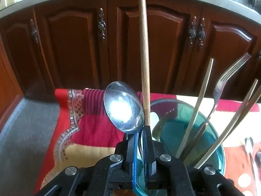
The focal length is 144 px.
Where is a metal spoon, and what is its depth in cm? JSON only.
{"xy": [123, 112], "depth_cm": 11.2}
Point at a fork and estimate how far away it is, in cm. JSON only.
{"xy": [224, 80], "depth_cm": 12.9}
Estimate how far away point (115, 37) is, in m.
0.601
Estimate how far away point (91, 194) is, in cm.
5.1
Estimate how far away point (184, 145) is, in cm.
18.0
